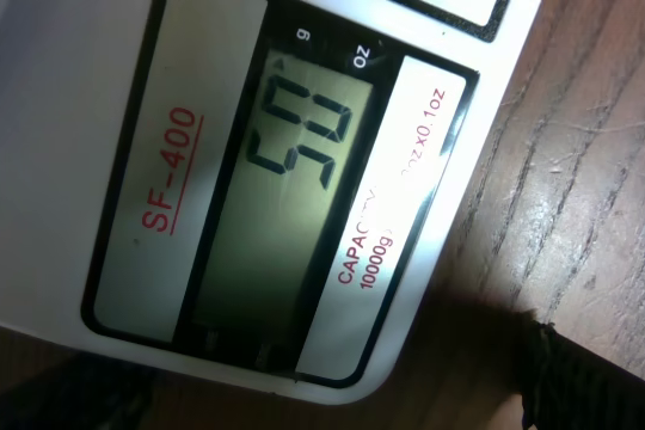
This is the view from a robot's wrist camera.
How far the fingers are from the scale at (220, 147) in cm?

5.6 cm

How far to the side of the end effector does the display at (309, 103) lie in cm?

0.4 cm left

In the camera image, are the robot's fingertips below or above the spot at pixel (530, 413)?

above

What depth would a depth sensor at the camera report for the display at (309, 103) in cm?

7.0 cm

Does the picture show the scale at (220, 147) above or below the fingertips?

above

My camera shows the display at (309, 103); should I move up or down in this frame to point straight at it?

up

